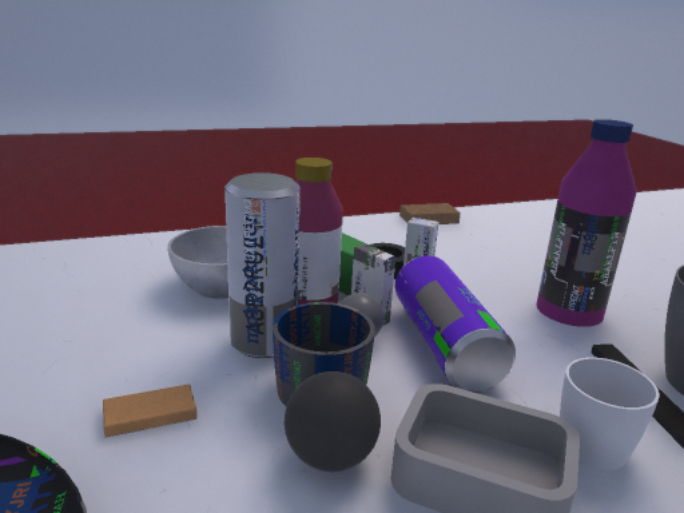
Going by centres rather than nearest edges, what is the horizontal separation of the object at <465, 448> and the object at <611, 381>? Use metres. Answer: 0.084 m
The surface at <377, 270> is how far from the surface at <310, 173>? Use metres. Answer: 0.097 m
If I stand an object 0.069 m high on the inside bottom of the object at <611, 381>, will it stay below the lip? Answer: no
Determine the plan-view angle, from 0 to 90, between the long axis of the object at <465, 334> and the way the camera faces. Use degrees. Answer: 13 deg
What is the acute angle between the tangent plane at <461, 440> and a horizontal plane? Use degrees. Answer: 0 deg
